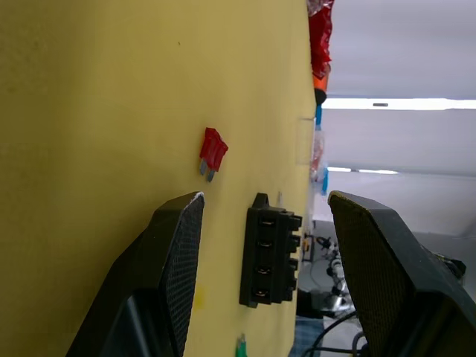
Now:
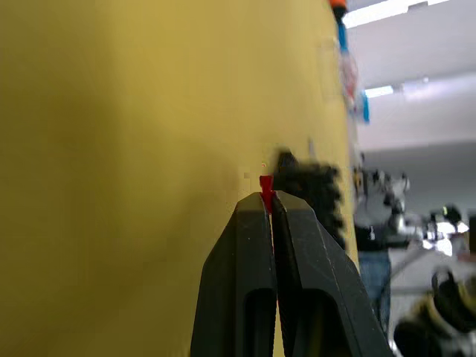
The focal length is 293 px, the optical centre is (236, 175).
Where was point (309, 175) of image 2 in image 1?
[280, 217]
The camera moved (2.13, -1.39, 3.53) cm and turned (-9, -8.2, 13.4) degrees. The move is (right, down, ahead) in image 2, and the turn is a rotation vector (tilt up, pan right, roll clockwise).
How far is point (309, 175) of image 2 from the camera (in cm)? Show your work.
Match in image 1: (280, 217)
Lens distortion: small
Corrected for the turn = (280, 217) rotated by (9, 8.2, -13.4) degrees = (327, 155)
Shift in y = 155 - 175 = -20 px
Pixels from centre = 155 - 175 = -20 px
Depth = (focal length * move down - pixels from centre * move ahead) / shift = (293 * (-1.39) - (-20) * 3.53) / (-20) = (-407.27 - (-70.6)) / (-20) = -336.67 / (-20) = 16.8 cm
